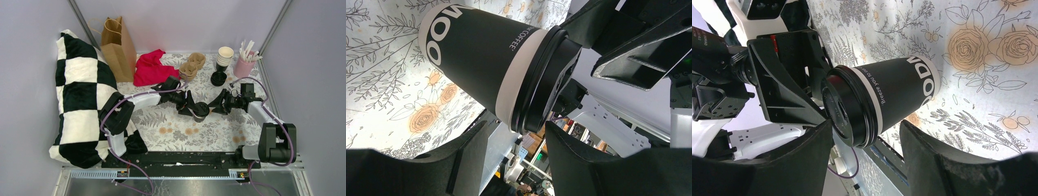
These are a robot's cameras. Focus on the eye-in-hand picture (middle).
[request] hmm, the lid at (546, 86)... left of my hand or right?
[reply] Right.
